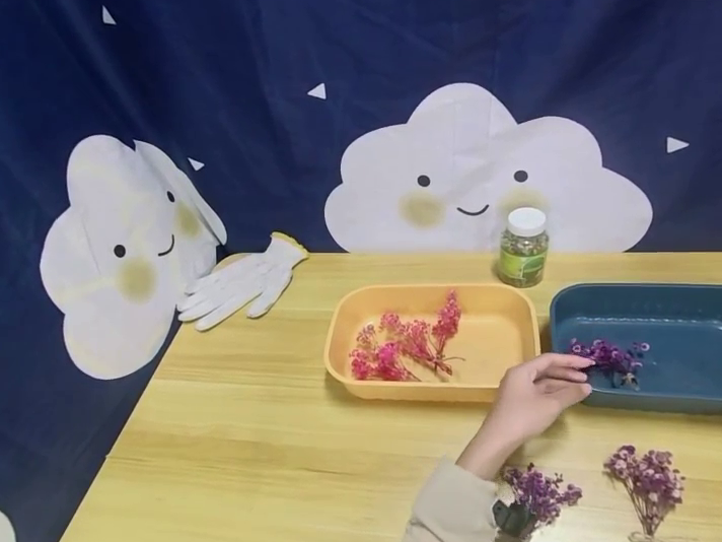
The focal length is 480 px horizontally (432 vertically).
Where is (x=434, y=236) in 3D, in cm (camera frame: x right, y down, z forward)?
(11.4, -5.9, 73.8)

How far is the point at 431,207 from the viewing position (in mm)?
703

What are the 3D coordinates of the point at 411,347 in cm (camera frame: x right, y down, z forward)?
(6.5, 10.8, 59.6)

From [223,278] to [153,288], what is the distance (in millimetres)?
116

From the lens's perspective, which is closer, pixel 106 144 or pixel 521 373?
pixel 521 373

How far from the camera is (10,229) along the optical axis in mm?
501

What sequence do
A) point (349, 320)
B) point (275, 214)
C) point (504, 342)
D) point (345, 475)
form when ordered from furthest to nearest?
1. point (275, 214)
2. point (349, 320)
3. point (504, 342)
4. point (345, 475)

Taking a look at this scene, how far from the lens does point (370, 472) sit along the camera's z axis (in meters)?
0.507

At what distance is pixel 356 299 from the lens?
2.177ft

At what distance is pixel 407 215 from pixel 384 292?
153 millimetres

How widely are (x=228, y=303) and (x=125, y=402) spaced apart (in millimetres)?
199

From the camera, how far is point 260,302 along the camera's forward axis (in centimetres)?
72.3

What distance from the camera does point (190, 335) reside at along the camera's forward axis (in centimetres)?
69.7

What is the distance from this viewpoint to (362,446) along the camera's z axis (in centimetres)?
53.0

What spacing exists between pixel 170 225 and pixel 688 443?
0.720 m

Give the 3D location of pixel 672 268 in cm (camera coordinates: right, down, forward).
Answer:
(41.7, -0.4, 61.7)

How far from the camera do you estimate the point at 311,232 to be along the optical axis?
768mm

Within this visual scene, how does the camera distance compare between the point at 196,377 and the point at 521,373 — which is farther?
the point at 196,377

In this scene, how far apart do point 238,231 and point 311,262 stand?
131 mm

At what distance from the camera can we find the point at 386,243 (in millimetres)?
763

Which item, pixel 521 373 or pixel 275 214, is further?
pixel 275 214

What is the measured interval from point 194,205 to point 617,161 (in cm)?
62.5

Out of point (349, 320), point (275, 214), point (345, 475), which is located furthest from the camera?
point (275, 214)
